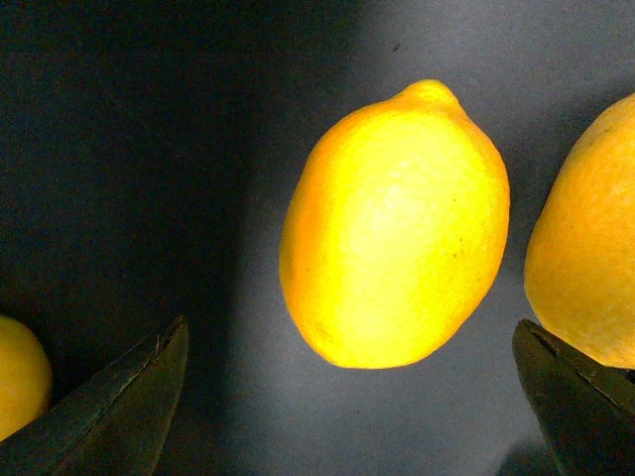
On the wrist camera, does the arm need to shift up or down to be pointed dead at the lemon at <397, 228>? Up.
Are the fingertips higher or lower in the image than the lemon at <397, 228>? Lower.
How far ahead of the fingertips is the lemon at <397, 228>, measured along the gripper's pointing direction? About 0.6 centimeters.
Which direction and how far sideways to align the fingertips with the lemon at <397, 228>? Right by 1.1 centimeters.
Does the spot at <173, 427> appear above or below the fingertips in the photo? Below.
